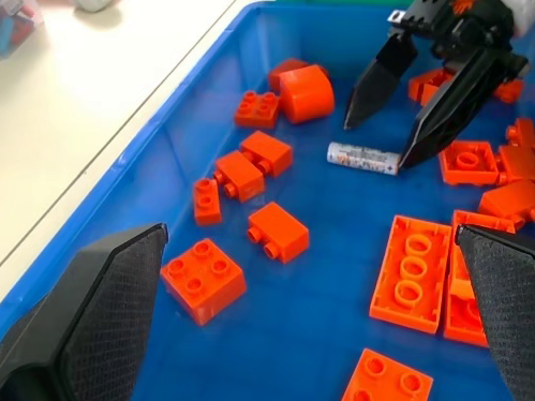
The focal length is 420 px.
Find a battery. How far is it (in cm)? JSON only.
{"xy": [361, 157], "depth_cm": 25.9}
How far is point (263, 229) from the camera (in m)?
0.224
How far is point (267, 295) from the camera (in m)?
0.213
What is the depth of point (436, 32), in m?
0.229
